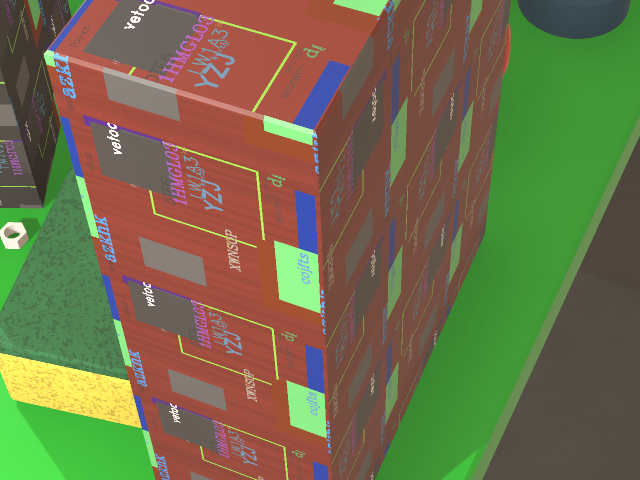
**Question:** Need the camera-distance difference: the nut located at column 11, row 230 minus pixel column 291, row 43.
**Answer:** About 0.243 m

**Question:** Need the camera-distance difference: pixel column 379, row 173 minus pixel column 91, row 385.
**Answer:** About -0.126 m

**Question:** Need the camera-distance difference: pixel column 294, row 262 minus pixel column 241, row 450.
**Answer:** About -0.091 m

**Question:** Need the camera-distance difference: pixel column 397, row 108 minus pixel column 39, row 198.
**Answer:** About -0.204 m

